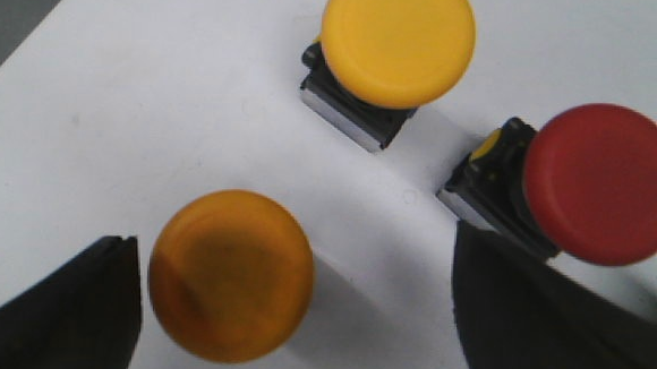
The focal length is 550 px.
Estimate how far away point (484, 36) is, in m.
0.218
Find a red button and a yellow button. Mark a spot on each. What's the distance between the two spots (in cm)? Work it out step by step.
Red button: pixel (590, 169), depth ≈ 13.3 cm
Yellow button: pixel (399, 25), depth ≈ 13.8 cm
Difference in the image plane ≈ 5.7 cm
Depth difference = 13.8 − 13.3 = 0.5 cm
Total distance = √(difference in the image plane² + depth difference²) = √(5.7² + 0.5²) = 5.7 cm
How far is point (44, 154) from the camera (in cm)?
20.5
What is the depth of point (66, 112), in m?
0.208
